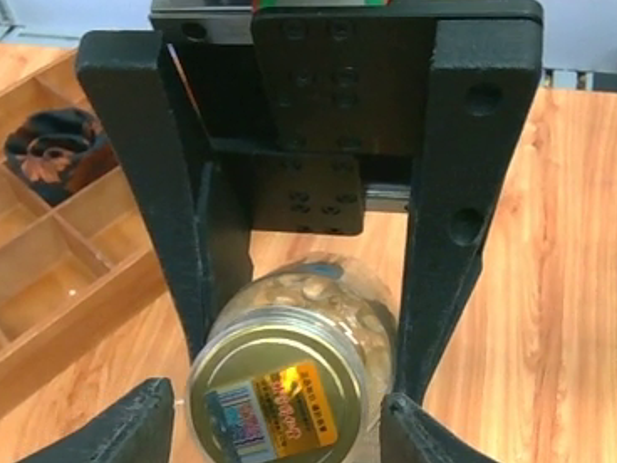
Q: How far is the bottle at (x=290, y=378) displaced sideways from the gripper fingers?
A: right by 0.4 cm
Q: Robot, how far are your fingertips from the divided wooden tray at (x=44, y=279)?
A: roughly 40.9 cm
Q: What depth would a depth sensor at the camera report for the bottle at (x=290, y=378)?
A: roughly 13.7 cm
